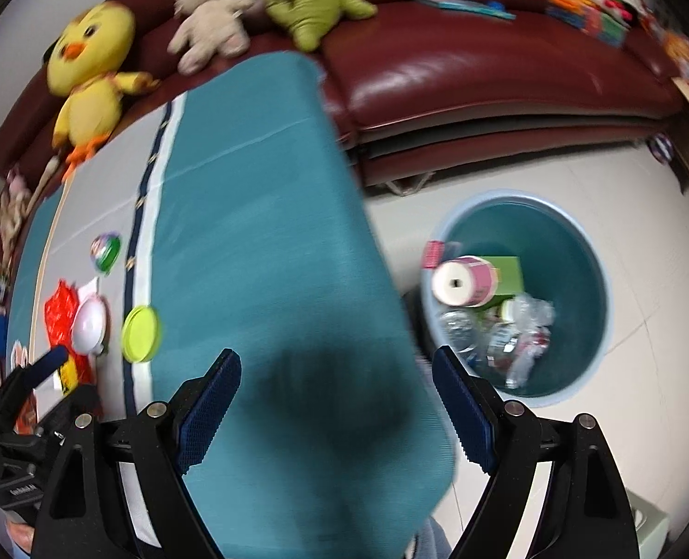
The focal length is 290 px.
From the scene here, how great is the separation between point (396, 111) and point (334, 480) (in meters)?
0.53

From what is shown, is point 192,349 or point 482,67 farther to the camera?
point 482,67

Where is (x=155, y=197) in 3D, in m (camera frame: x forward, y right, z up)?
(0.284, -0.233, 0.101)

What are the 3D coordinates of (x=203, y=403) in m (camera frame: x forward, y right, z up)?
(0.075, -0.044, -0.039)

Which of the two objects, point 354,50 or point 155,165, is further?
point 354,50

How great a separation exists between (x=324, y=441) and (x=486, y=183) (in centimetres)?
85.2

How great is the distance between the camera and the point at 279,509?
15.4 centimetres

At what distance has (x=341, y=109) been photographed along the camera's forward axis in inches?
17.01

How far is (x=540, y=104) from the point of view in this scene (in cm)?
44.6

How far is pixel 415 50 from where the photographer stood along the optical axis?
420mm

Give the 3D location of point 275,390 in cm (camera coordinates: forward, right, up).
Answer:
(18.6, -4.8, -7.9)

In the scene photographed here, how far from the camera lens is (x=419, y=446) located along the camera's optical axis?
172 mm

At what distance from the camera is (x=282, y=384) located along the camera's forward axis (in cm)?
18.7

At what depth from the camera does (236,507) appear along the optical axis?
156mm

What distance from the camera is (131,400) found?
0.653 feet

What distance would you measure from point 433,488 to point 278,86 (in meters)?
0.47

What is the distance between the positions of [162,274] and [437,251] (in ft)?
0.89

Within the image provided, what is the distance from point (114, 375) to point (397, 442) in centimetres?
27.8

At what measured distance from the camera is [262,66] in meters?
0.35

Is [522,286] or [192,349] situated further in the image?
[522,286]

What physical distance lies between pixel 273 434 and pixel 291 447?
16 mm

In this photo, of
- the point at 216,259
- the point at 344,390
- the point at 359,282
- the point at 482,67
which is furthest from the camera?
the point at 482,67

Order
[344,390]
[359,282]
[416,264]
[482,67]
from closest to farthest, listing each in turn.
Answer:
[344,390] < [359,282] < [482,67] < [416,264]
